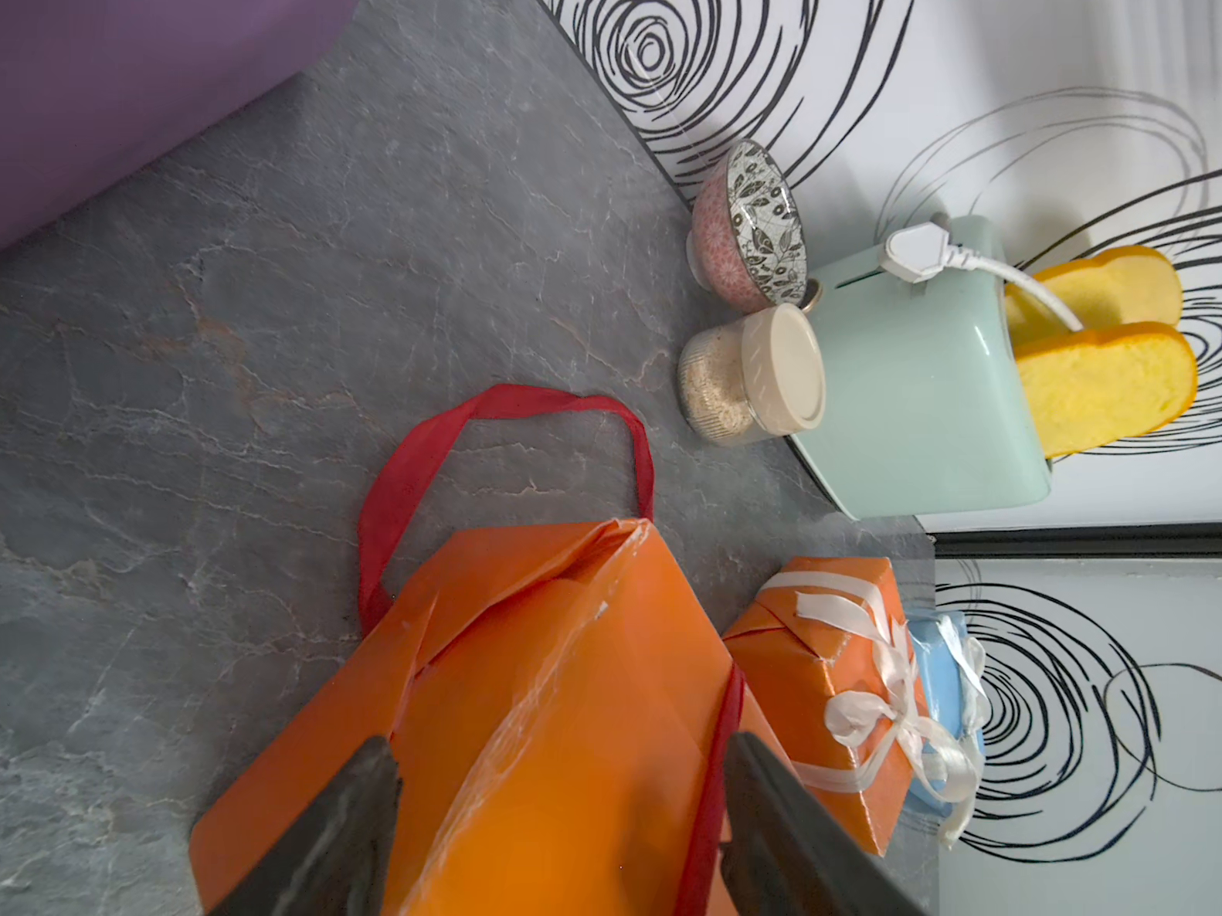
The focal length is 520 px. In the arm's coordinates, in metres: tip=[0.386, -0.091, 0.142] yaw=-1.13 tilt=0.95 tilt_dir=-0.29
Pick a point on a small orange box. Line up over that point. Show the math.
Small orange box: at (802, 659)
Where the gripper would land: (381, 681)
Error right in the picture: about 0.264 m
Error up in the picture: about -0.025 m (as if seen from straight overhead; perspective puts the point's pixel above the landing spot)
Picture right, in the arm's axes = (cos(yaw), sin(yaw)) = (cos(-1.13), sin(-1.13)) = (0.427, -0.904)
Picture up, in the arm's axes = (-sin(yaw), cos(yaw)) = (0.904, 0.427)
Move = error right * picture right + error up * picture up = 0.264 * (0.427, -0.904) + (-0.025) * (0.904, 0.427) = (0.090, -0.249) m
Goal = tip + move = (0.386, -0.091) + (0.090, -0.249) = (0.476, -0.340) m
Length of the move = sqrt(0.090^2 + (-0.249)^2) = 0.265 m
Already lined up (within 0.02 m)? 0.265 >= 0.02, so no
